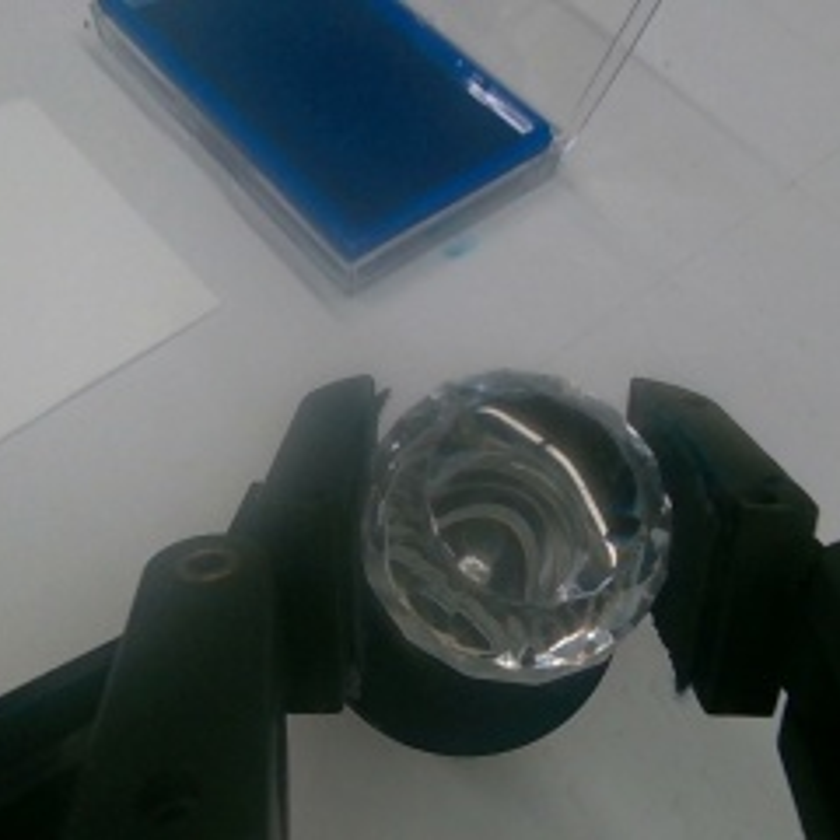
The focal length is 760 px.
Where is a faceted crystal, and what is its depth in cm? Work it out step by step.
Position in the image: (516, 516)
Edges: (516, 372), (516, 680)
Apparent size = 680 - 372 = 308 px
True size: about 3.5 cm
Depth = focal length * true size / apparent size = 760 * 3.5 / 308 = 8.6 cm
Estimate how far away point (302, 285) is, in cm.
21.8
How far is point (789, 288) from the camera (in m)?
0.242
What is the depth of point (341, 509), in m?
0.078
